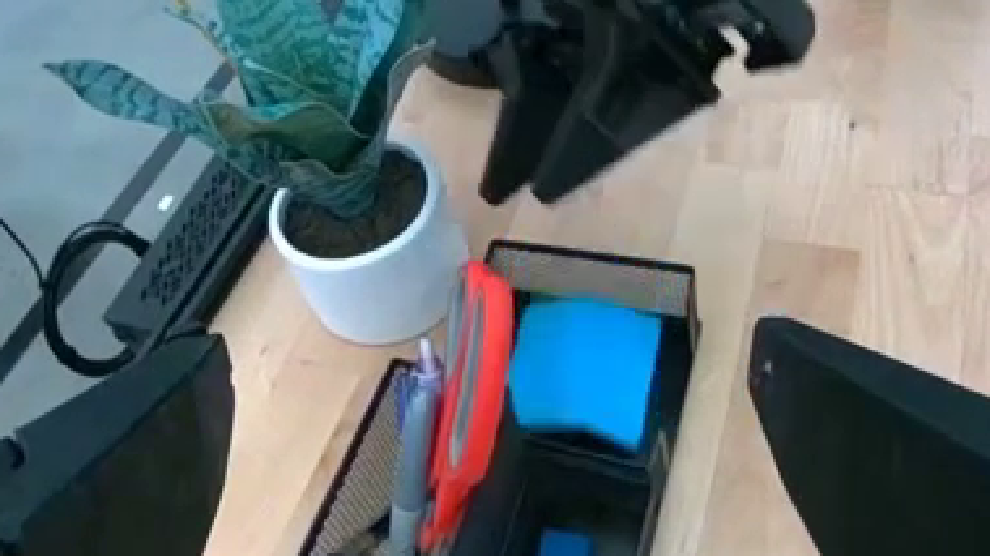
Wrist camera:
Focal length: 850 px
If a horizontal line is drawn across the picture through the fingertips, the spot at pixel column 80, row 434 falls below it.
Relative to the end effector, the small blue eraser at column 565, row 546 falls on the right.
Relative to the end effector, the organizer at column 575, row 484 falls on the right.
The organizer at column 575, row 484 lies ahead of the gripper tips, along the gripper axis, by 21.7 centimeters.
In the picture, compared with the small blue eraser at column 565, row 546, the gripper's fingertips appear higher.
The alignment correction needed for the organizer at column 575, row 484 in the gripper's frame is 6.3 centimeters right and 19.3 centimeters down.
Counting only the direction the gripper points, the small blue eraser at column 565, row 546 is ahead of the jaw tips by 19.7 centimeters.
